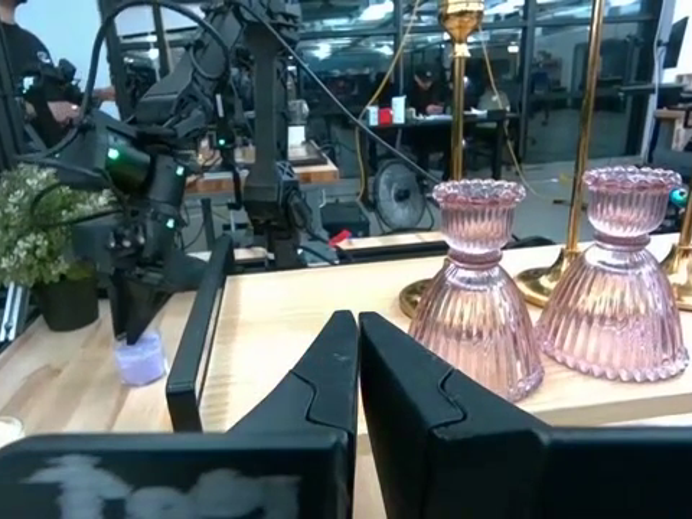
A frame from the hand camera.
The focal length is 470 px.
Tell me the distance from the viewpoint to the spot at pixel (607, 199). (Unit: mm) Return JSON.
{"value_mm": 224}
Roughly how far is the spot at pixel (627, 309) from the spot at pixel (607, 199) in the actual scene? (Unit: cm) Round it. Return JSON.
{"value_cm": 5}
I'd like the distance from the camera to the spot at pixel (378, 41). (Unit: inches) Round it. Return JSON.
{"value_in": 160}
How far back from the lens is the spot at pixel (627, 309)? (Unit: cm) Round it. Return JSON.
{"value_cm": 22}
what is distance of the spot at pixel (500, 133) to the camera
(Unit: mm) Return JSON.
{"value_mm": 4603}
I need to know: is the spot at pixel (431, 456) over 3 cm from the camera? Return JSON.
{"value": true}
